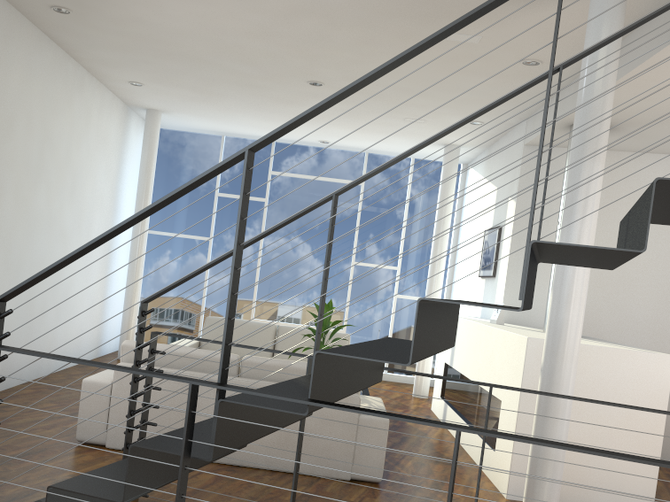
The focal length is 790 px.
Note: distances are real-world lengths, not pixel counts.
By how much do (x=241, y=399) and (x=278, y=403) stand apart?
101 mm

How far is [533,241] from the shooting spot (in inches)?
73.4

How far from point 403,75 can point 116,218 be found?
11.3 feet

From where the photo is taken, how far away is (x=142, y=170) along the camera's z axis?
24.4 ft

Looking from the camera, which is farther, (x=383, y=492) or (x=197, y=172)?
(x=197, y=172)

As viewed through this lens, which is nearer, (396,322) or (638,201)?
(638,201)

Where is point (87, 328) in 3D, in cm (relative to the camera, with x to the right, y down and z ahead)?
(-221, 69, 689)

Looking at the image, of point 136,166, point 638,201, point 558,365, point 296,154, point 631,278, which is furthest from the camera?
point 296,154

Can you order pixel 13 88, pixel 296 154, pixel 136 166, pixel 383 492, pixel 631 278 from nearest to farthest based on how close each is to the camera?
pixel 383 492 → pixel 13 88 → pixel 631 278 → pixel 136 166 → pixel 296 154

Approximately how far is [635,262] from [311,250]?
143 inches

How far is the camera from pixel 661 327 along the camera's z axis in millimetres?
5744

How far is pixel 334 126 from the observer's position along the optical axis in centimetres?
726

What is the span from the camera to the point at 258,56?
17.1ft

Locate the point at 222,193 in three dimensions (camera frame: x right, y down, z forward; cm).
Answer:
(-122, -62, 848)

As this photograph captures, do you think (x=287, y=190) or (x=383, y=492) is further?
(x=287, y=190)

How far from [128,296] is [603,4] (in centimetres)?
525

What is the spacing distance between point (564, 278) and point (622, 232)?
877 millimetres

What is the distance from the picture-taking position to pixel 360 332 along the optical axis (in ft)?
27.8

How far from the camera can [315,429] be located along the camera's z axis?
13.0 ft

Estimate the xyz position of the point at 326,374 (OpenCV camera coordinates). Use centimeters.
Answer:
(-2, 33, 211)

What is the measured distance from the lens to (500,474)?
421cm

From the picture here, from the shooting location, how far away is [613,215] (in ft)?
19.3

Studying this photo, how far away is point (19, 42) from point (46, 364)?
2.43 meters
